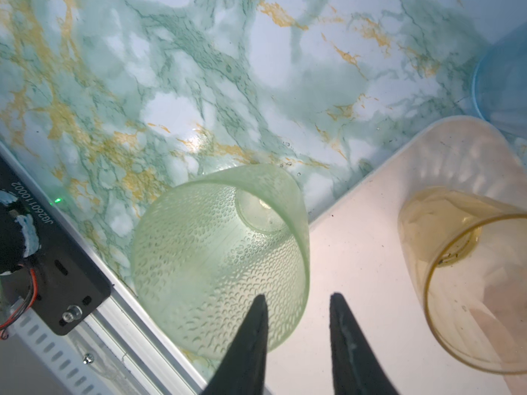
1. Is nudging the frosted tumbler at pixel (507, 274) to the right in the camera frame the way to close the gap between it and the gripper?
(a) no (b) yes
a
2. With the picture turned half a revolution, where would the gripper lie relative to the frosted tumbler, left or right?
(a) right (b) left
a
